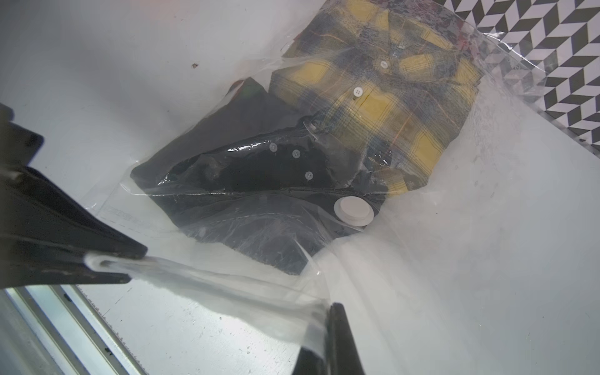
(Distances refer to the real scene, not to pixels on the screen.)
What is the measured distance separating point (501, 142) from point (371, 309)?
1.150 ft

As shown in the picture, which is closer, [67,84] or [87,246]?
[87,246]

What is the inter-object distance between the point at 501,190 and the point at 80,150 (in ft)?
2.200

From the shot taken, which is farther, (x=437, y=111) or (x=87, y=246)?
(x=437, y=111)

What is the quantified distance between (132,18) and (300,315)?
55.4 centimetres

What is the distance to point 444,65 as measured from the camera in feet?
1.115

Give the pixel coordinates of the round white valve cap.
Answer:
[353, 210]

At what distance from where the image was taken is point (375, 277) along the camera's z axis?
0.297 m

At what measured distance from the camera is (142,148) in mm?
326

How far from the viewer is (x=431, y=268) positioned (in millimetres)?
312

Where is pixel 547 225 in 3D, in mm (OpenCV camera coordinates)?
(395, 53, 337)

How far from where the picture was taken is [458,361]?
279 millimetres

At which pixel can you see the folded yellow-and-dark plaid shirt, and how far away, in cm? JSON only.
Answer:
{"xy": [374, 103], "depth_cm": 27.6}

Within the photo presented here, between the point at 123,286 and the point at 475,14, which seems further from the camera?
the point at 475,14

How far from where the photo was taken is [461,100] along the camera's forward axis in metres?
0.345

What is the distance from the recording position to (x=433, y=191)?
334mm

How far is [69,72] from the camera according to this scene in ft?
1.152

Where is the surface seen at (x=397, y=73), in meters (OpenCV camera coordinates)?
(0.139, -0.161, 0.311)
